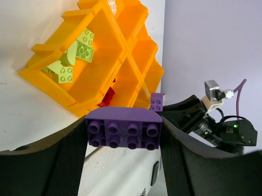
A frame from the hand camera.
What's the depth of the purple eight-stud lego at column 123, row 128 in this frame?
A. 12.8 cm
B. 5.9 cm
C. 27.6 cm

A.

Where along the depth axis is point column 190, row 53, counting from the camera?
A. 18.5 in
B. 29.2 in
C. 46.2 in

B.

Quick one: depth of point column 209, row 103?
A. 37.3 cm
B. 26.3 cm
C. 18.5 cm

A.

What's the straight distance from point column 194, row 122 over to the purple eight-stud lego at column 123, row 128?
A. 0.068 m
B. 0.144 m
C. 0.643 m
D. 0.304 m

D.

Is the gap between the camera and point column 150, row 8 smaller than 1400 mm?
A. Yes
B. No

A.

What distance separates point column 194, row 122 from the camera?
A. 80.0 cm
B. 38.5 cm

B.

